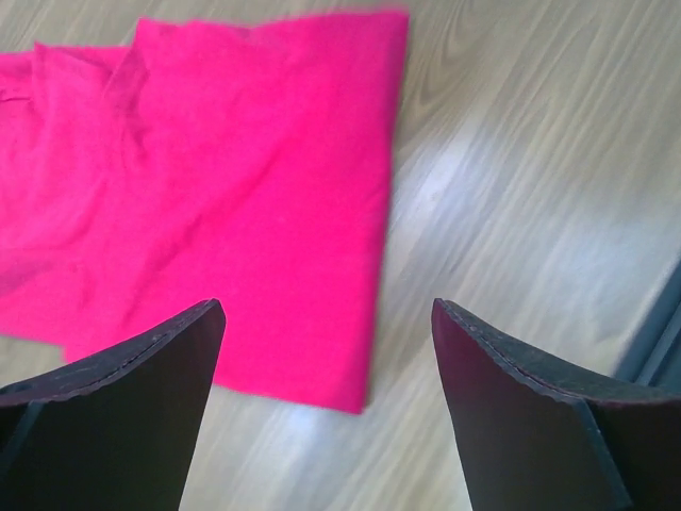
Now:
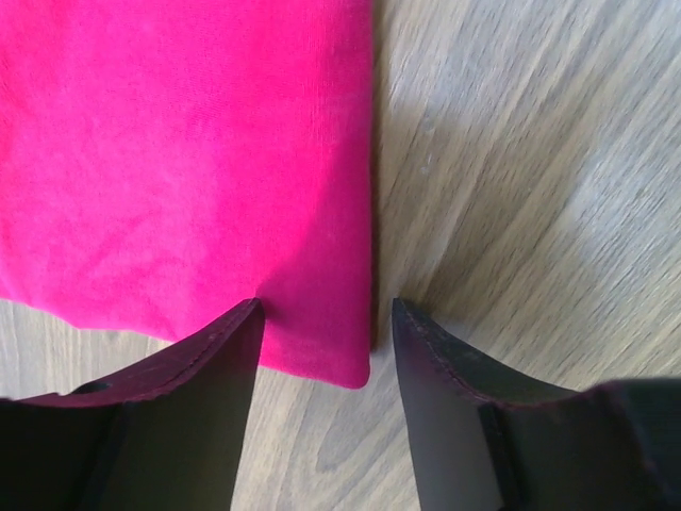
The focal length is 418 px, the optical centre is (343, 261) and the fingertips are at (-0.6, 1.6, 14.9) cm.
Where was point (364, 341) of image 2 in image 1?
[364, 379]
